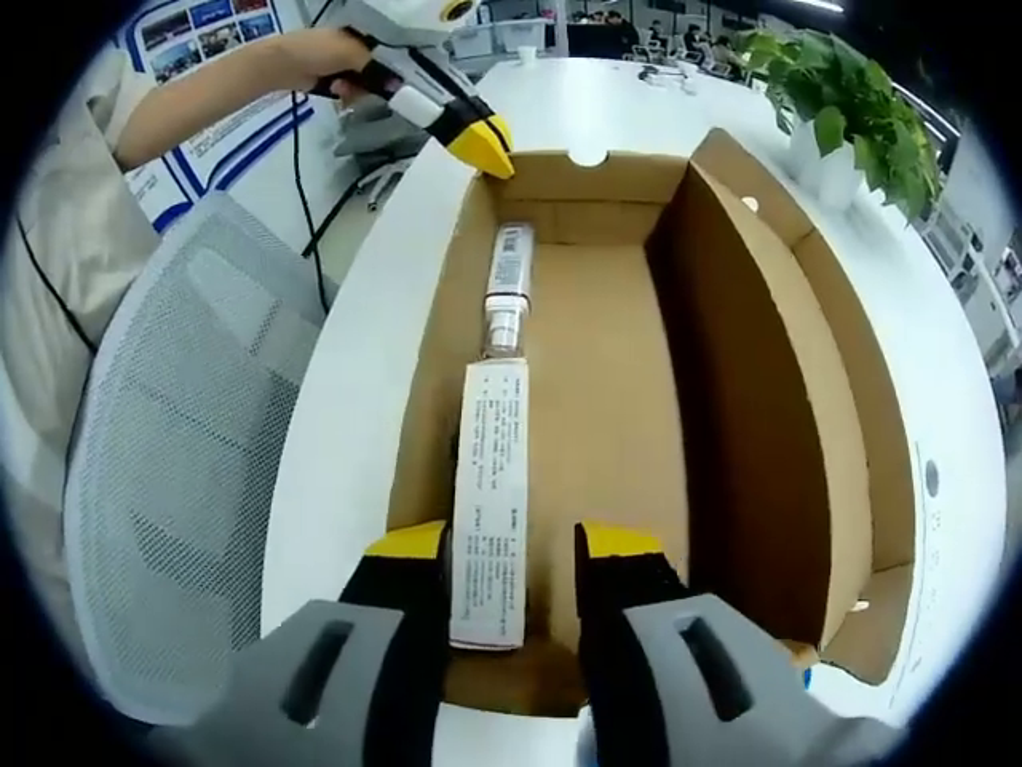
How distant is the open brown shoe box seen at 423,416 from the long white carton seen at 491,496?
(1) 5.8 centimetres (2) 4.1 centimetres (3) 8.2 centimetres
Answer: (2)
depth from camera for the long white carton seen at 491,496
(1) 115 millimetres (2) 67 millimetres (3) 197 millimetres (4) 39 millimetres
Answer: (1)
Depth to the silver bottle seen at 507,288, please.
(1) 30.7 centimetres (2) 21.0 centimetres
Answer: (2)
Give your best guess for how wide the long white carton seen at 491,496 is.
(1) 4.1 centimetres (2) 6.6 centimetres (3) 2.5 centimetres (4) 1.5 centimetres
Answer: (3)
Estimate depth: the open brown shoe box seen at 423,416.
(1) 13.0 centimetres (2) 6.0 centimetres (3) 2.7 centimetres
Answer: (1)
